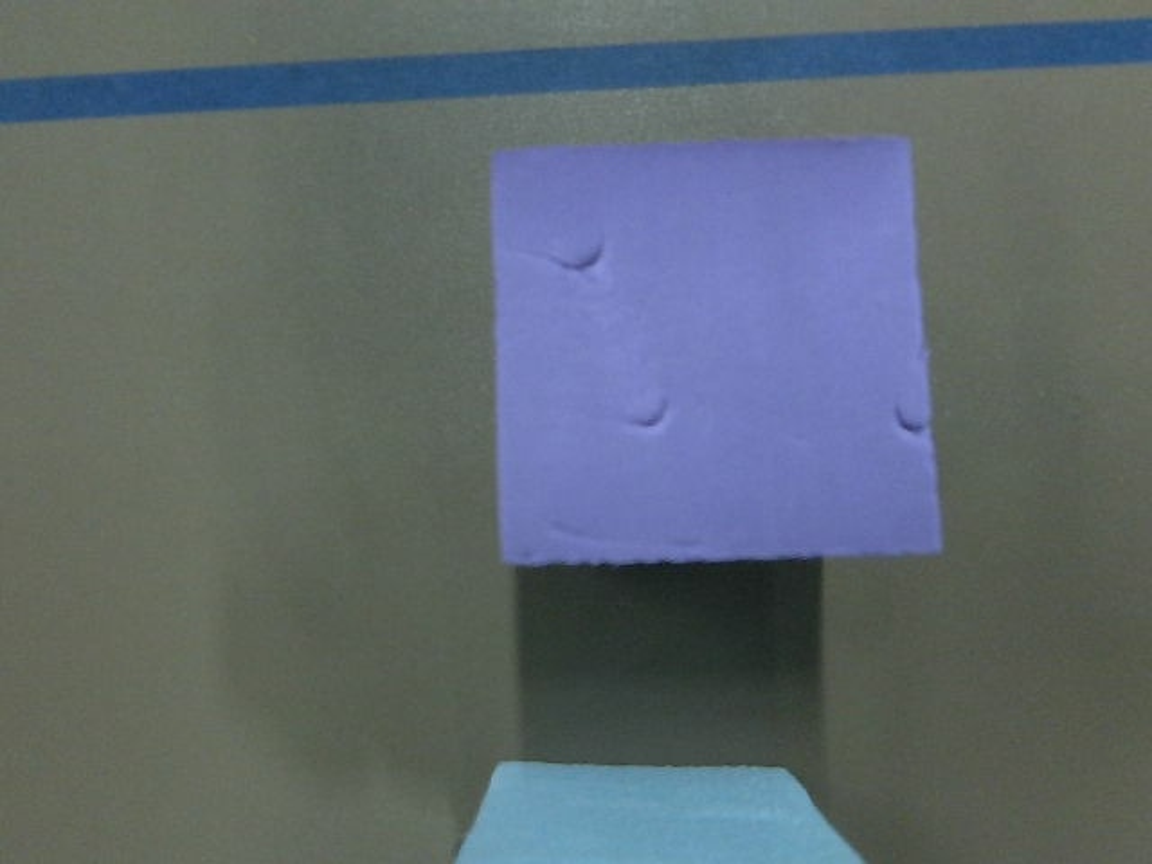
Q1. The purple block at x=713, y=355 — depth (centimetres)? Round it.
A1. 12 cm

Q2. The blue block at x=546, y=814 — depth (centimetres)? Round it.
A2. 13 cm

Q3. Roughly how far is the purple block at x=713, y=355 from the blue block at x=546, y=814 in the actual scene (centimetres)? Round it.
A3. 8 cm

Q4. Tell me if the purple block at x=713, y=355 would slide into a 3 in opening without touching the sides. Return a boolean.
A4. true

